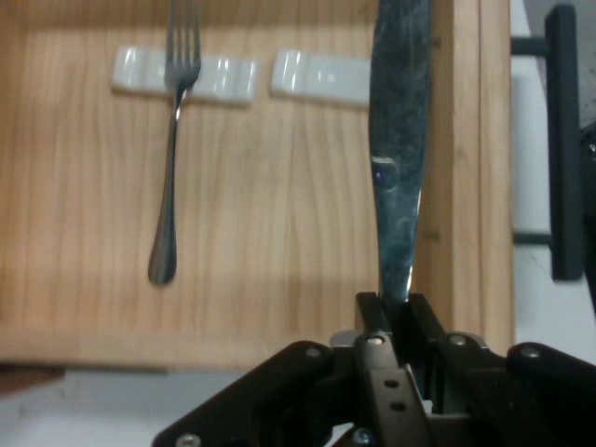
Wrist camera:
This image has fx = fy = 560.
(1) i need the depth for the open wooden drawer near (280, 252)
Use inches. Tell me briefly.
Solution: 16.8 inches from the camera.
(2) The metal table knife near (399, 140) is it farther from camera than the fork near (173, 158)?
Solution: No.
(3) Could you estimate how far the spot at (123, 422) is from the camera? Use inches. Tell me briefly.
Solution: Somewhere near 16.7 inches.
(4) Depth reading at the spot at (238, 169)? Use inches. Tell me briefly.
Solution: Depth: 17.4 inches.
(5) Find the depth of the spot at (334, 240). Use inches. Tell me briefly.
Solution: Looks like 16.7 inches.
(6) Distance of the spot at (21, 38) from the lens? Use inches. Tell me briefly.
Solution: 18.5 inches.
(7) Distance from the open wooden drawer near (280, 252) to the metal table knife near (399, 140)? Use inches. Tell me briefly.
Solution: I get 10.6 inches.
